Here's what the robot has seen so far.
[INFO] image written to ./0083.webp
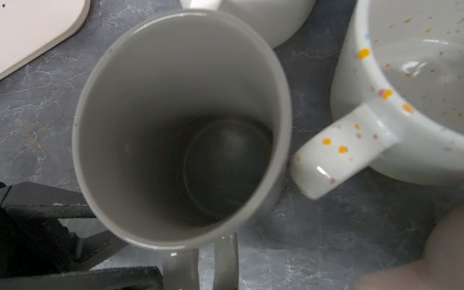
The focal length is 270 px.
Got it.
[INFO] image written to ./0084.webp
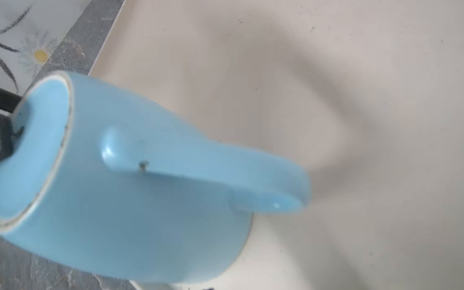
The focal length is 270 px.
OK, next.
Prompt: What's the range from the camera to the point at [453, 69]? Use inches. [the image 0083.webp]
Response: ~7.3 in.

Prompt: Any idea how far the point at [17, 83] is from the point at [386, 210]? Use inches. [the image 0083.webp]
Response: ~13.5 in.

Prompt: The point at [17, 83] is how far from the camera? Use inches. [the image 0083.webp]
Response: ~10.2 in.

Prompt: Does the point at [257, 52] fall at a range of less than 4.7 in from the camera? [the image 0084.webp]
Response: No.

